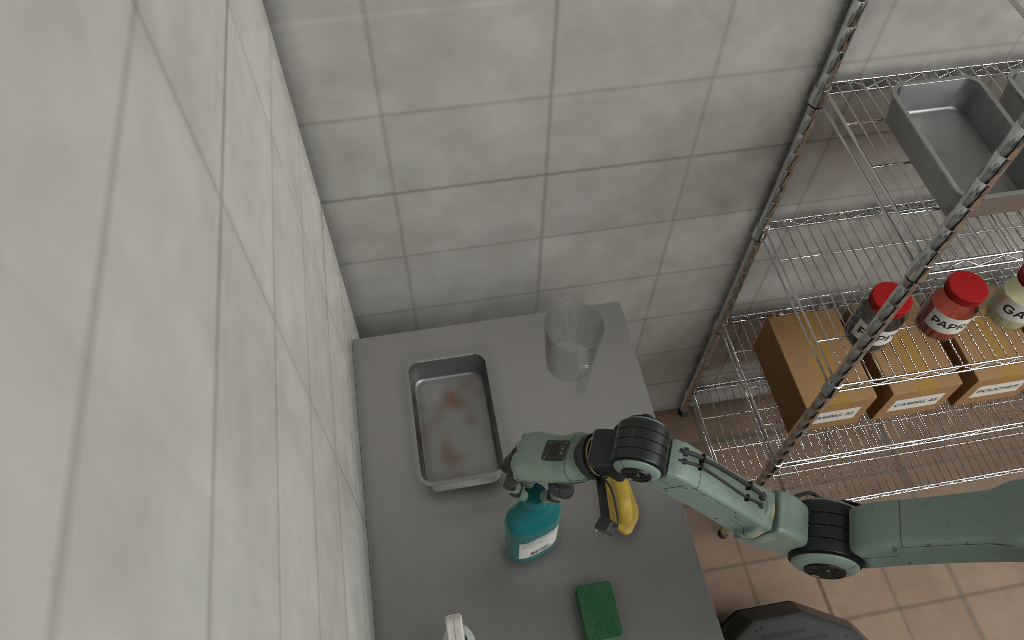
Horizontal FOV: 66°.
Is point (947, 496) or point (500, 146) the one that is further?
point (500, 146)

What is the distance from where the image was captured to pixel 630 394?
1.628 meters

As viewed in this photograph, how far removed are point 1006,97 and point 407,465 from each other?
4.248 feet

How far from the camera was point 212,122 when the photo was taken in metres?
0.729

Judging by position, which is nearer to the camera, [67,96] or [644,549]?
[67,96]

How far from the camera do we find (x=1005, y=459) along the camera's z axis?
99.48 inches

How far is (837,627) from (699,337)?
0.826 m

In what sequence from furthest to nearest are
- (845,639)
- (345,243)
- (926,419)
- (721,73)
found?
(926,419) > (845,639) > (345,243) > (721,73)

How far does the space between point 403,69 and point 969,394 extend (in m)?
1.592

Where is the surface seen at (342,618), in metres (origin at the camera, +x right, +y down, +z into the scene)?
(-0.230, 0.404, 1.059)

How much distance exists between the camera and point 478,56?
4.237 ft

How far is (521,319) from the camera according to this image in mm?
1727

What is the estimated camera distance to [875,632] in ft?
7.320

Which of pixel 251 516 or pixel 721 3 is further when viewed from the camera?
pixel 721 3

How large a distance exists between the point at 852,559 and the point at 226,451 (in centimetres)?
87.3

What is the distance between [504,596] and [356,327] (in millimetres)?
767

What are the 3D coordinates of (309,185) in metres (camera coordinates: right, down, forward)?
(-0.357, -0.237, 1.378)

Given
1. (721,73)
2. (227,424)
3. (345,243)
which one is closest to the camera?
(227,424)

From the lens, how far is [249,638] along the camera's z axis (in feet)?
1.990

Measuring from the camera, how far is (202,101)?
2.307 feet

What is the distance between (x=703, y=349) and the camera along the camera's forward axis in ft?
7.540

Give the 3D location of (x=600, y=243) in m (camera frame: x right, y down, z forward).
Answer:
(0.201, -0.174, 1.778)

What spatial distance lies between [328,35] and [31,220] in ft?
3.089
